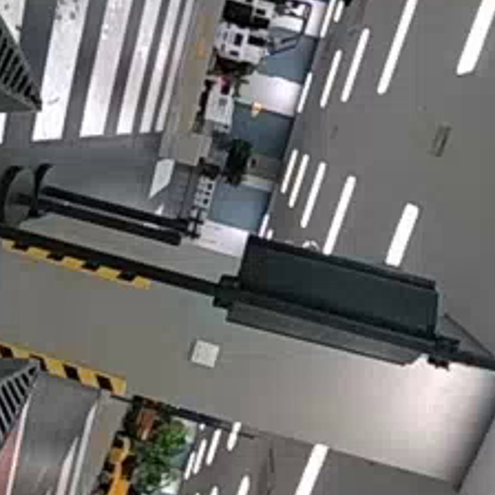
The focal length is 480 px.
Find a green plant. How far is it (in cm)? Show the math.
Pixel: (158, 451)
Edge pixels: (137, 453), (174, 458)
Span in the image = sqrt((174 - 137)**2 + (458 - 453)**2) = 37 px
Actual span ~ 63.8 cm
Depth = focal length * actual span / span in the image = 480 * 63.8 / 37 = 827.7 cm
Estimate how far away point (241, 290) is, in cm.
163.0
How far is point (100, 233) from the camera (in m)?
2.750
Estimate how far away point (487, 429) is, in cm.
246.0
